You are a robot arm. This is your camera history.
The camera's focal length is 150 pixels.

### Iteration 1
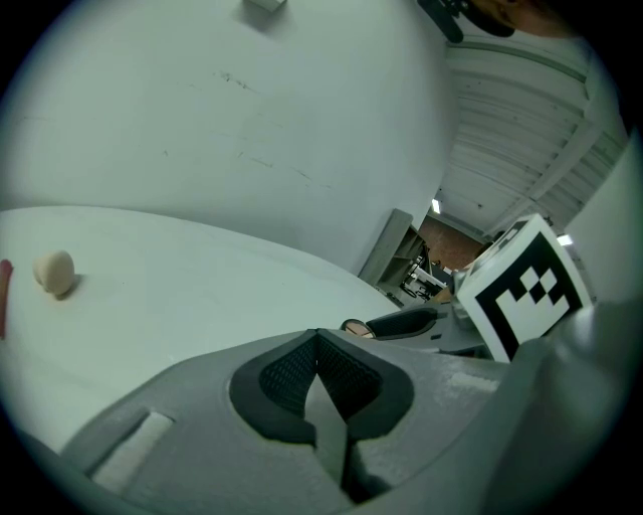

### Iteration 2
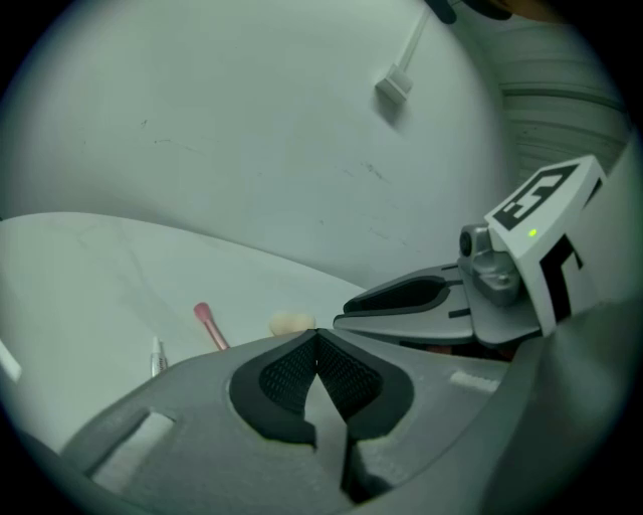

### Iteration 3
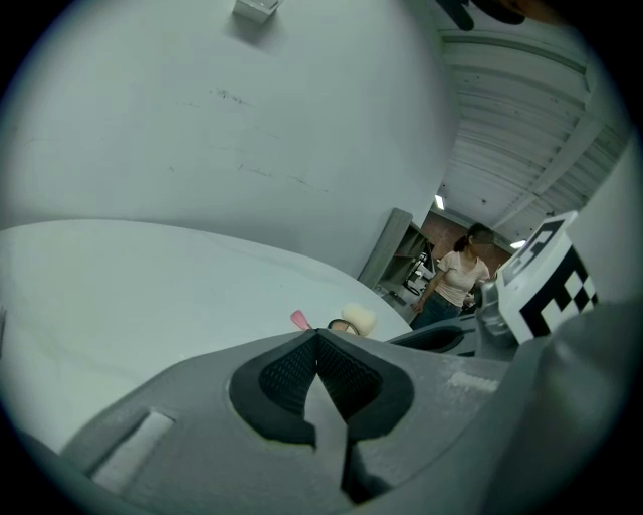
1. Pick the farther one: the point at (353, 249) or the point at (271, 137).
The point at (353, 249)
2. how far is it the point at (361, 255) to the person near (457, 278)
815 mm
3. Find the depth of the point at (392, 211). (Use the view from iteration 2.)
449 mm
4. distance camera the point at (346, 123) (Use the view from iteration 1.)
393 mm
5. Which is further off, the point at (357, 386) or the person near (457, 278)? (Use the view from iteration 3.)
The person near (457, 278)
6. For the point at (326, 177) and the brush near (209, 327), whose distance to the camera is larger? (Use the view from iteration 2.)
The point at (326, 177)
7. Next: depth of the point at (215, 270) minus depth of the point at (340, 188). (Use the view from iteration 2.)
-141 mm
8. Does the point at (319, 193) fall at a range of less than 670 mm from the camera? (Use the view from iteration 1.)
Yes
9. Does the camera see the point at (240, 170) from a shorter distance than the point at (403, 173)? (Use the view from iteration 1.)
Yes
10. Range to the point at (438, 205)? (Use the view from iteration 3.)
3804 mm
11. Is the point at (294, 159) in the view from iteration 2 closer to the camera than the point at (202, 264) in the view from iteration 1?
No
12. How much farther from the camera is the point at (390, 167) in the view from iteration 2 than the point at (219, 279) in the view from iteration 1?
209 mm
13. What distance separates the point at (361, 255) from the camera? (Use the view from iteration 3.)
918 mm
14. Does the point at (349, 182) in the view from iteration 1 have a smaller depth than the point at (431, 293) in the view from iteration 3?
Yes
